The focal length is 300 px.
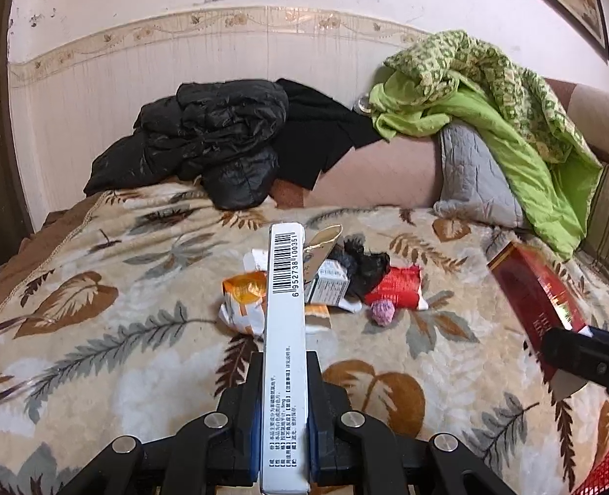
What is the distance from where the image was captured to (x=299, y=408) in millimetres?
79

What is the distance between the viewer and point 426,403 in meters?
0.24

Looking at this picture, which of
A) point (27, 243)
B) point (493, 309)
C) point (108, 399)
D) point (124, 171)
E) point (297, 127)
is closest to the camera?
point (108, 399)

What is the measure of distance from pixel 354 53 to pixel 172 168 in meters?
0.71

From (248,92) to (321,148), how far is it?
0.23m

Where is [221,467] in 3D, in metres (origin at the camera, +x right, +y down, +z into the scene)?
(-0.020, 0.055, 0.059)

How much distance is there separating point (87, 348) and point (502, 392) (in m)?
0.46

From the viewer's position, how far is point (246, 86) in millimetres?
686

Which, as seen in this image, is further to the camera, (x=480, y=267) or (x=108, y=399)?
(x=480, y=267)

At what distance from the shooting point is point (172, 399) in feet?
0.73

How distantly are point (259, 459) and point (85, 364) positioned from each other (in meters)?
0.28

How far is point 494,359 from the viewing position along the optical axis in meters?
0.29

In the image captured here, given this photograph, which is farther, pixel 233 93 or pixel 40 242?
pixel 233 93

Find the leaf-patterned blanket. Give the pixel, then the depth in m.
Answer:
[129,349], 0.266 m

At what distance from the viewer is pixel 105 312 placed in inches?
12.36

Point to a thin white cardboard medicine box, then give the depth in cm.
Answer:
(285, 329), 10.0 cm

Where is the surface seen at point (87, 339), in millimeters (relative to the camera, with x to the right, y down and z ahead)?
(-250, 99, 270)

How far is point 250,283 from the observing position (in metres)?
0.30

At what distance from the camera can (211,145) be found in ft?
2.06
